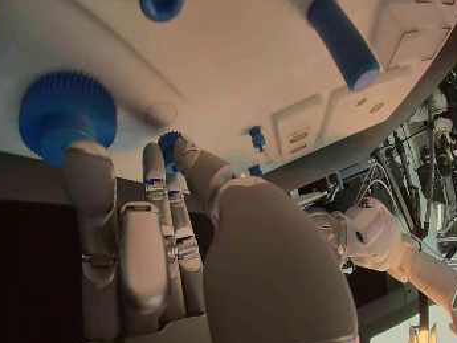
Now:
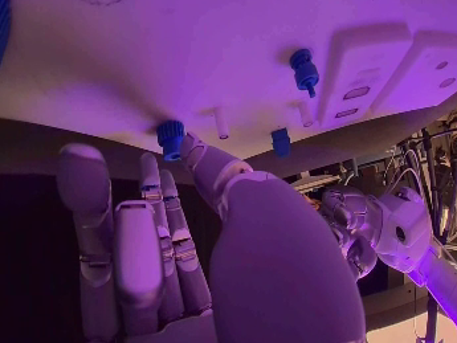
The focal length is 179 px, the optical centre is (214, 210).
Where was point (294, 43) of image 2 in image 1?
[248, 124]
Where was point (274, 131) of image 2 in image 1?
[250, 167]
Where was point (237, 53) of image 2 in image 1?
[218, 136]
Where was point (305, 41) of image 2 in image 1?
[255, 122]
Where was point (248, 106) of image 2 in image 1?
[228, 158]
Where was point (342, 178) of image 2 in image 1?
[329, 193]
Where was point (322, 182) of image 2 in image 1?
[311, 199]
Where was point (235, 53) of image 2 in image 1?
[216, 136]
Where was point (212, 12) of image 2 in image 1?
[204, 124]
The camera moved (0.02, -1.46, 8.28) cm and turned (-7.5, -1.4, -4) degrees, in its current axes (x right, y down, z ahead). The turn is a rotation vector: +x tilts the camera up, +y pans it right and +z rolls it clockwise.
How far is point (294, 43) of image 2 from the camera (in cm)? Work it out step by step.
Same point in image 1: (248, 124)
Lens distortion: too large to triangulate
Depth ~ 7.4 cm
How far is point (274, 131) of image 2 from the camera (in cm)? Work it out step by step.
Same point in image 1: (250, 167)
Lens distortion: too large to triangulate
Depth ~ 18.7 cm
